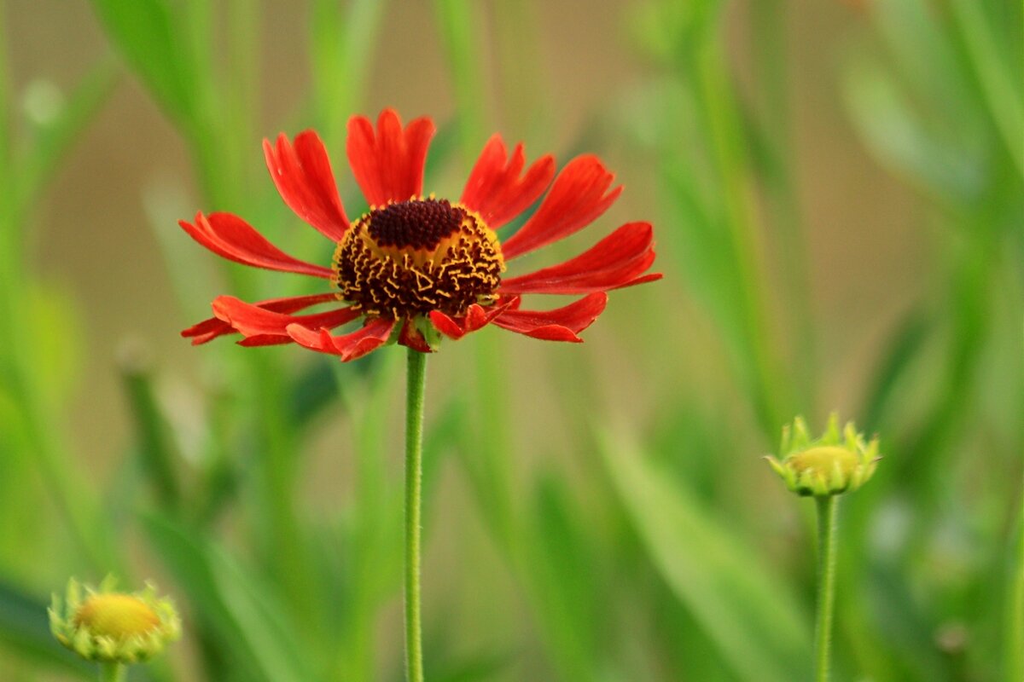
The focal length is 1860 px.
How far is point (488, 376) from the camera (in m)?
0.316
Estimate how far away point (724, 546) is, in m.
0.315
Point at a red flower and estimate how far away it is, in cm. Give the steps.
Position in the image: (421, 245)
Edges: (196, 240), (647, 236)
Span in the image = √((647 - 196)² + (240 - 236)²) = 451 px
Actual span ≈ 5.1 cm
Depth = focal length · actual span / span in the image = 1860 · 5.1 / 451 = 21.0 cm
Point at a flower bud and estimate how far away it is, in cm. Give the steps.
Position in the image: (113, 623)
Edges: (49, 615), (180, 629)
Span in the image = √((180 - 49)² + (629 - 615)²) = 132 px
Actual span ≈ 1.3 cm
Depth = focal length · actual span / span in the image = 1860 · 1.3 / 132 = 18.3 cm
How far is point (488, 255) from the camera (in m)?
0.216
